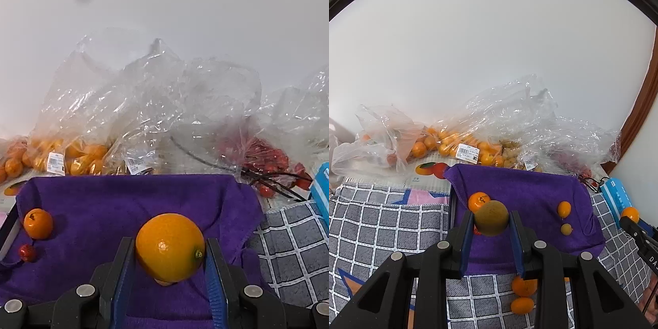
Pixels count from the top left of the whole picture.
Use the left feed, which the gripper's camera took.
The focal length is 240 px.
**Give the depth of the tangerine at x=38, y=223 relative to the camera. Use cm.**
Somewhere near 29 cm.

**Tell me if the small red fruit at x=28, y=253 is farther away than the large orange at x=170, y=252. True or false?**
True

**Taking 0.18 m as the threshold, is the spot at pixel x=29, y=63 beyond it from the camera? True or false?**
True

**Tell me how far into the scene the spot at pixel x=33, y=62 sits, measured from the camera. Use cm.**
Estimated at 40 cm.

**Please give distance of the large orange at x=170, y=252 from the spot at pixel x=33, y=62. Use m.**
Around 0.47 m, point to point.

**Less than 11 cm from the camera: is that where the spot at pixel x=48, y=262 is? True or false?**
False

